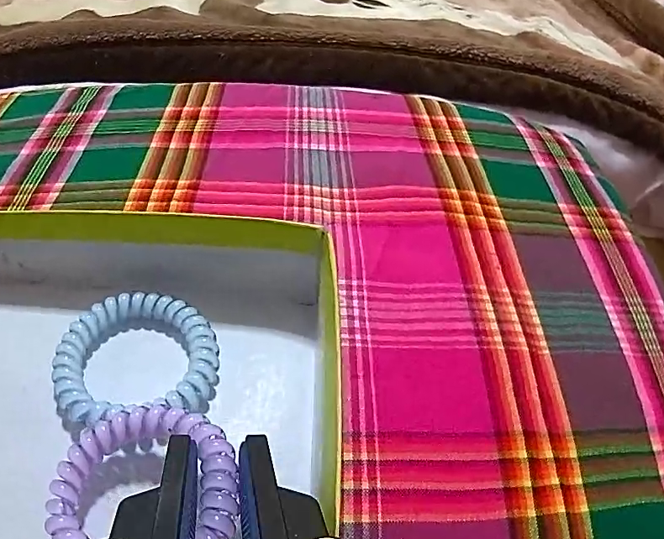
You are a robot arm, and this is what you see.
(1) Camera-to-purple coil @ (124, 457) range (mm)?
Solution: Its depth is about 129 mm.
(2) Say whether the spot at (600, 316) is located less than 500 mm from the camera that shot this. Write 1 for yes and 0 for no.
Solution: 1
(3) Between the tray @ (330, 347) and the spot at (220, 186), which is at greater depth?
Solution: The spot at (220, 186) is more distant.
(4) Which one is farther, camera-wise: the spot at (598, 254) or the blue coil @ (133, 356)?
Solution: That's the spot at (598, 254).
